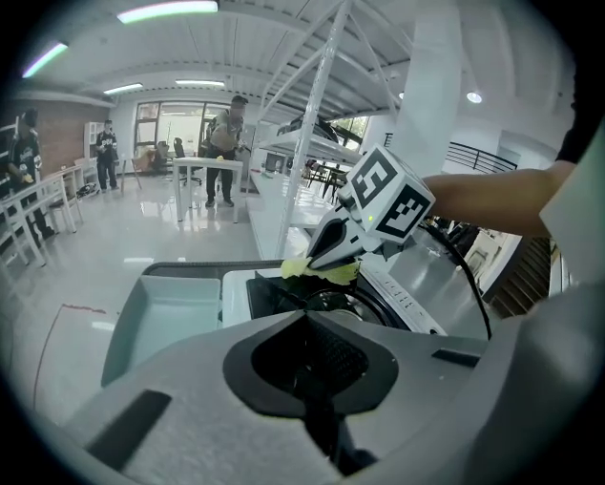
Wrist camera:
what depth is the cloth @ (318,270) at
No need to be exact. About 23 cm
depth from camera for the spot at pixel (189,138)
No need to be exact. About 294 cm
Can you tell if the spot at pixel (350,301) is more than 50 cm away from the camera? No
Is distance camera to the spot at pixel (228,179) smaller than 100 cm? No
Find which of the stove @ (285,295) and the spot at pixel (365,158) lies farther from the camera. The stove @ (285,295)
The spot at pixel (390,296) or the spot at pixel (234,290): which one is nearer the camera? The spot at pixel (234,290)
Range to the spot at pixel (188,183)? No need to be exact. About 168 cm
